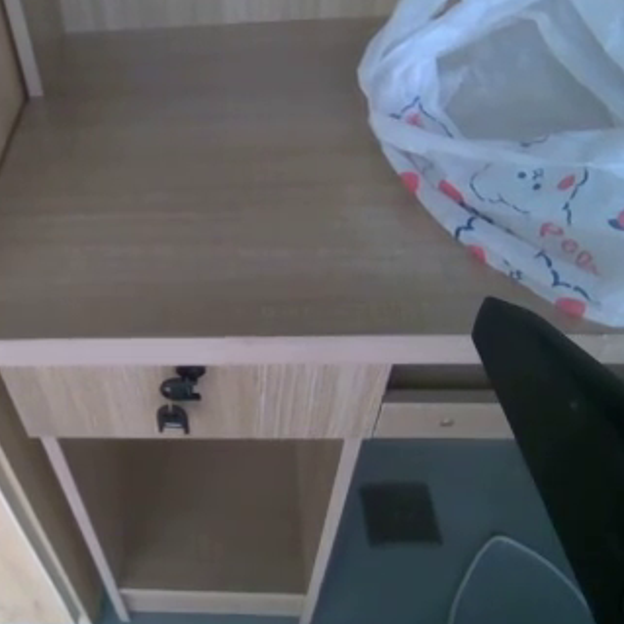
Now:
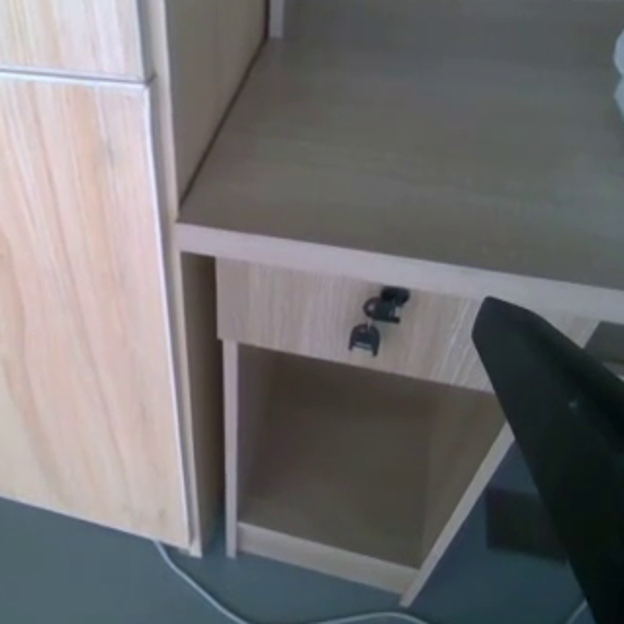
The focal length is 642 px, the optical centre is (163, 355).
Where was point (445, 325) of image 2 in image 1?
[249, 390]
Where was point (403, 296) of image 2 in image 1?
[199, 372]
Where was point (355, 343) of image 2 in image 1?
[163, 423]
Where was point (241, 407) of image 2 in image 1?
[83, 488]
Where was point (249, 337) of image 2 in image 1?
[61, 431]
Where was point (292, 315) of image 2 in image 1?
[95, 404]
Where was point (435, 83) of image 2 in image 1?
[202, 127]
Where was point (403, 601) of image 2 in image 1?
[302, 622]
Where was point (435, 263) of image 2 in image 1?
[217, 336]
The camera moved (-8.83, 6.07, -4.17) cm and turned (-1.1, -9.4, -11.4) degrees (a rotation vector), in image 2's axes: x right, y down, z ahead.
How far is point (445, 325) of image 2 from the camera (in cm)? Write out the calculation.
Match in image 1: (249, 390)
Lens distortion: small
Without the rotation = (249, 390) rotated by (1.1, 9.4, 11.4) degrees = (351, 406)
Parallax in x = 351 - 445 = -94 px
Pixels from centre = 351 - 163 = 188 px
Depth = (focal length · move right - pixels from centre · move ahead) / parallax = (642 · (-8.83) - 188 · (-4.17)) / (-94) = (-5668.86 - (-783.96)) / (-94) = -4884.9 / (-94) = 52.0 cm
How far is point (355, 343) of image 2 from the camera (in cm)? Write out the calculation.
Match in image 1: (163, 423)
Lens distortion: small
Without the rotation = (163, 423) rotated by (1.1, 9.4, 11.4) degrees = (256, 421)
Parallax in x = 256 - 355 = -99 px
Pixels from centre = 256 - 163 = 93 px
Depth = (focal length · move right - pixels from centre · move ahead) / parallax = (642 · (-8.83) - 93 · (-4.17)) / (-99) = (-5668.86 - (-387.81)) / (-99) = -5281.05 / (-99) = 53.3 cm
